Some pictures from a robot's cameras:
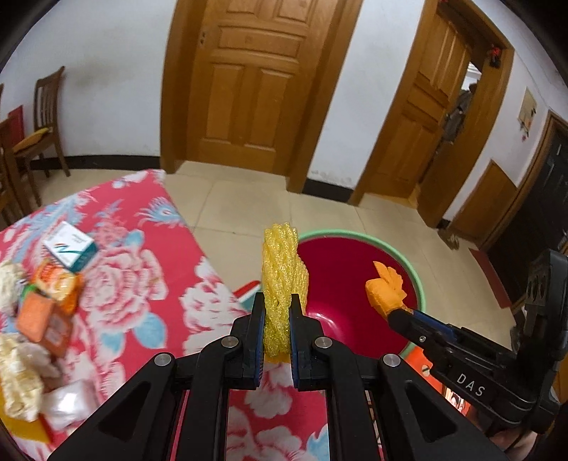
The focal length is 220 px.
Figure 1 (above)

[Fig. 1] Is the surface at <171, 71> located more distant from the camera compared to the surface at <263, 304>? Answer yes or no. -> yes
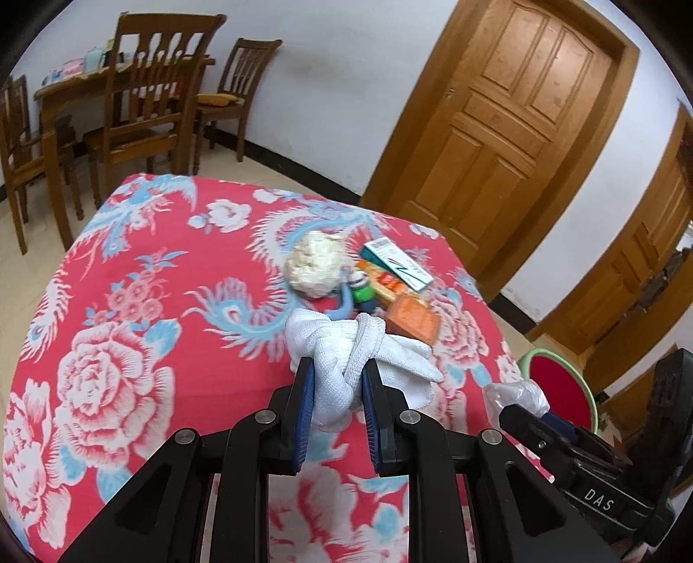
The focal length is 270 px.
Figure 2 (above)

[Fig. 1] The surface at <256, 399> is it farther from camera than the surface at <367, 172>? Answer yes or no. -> no
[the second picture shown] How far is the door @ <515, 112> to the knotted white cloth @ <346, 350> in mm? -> A straight line from the door @ <515, 112> to the knotted white cloth @ <346, 350> would be 1636 mm long.
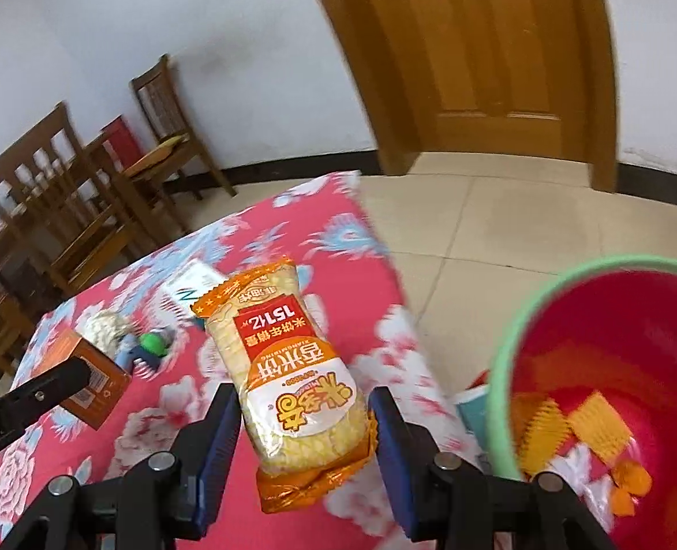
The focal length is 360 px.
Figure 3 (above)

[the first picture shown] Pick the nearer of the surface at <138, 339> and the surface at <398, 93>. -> Looking at the surface at <138, 339> and the surface at <398, 93>, what sits nearer the lens is the surface at <138, 339>.
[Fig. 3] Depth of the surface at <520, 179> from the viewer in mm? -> The camera is separated from the surface at <520, 179> by 1208 mm.
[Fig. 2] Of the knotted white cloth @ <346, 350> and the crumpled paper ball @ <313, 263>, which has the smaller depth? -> Of the knotted white cloth @ <346, 350> and the crumpled paper ball @ <313, 263>, the one in front from the camera's view is the knotted white cloth.
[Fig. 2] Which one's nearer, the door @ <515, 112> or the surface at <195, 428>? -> Comparing the door @ <515, 112> with the surface at <195, 428>, the nearer to the camera is the surface at <195, 428>.
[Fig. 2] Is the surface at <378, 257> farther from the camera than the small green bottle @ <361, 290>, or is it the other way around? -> Between the surface at <378, 257> and the small green bottle @ <361, 290>, the one lying at greater depth is the surface at <378, 257>.
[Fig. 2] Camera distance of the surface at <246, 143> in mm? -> In camera coordinates, the surface at <246, 143> has a depth of 1637 mm.
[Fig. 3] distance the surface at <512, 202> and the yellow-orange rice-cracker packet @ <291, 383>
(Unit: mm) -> distance from the surface at <512, 202> to the yellow-orange rice-cracker packet @ <291, 383> is roughly 1241 mm
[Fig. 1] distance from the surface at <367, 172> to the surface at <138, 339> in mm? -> From the surface at <367, 172> to the surface at <138, 339> it is 1481 mm.
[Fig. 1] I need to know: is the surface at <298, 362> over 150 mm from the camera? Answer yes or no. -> no
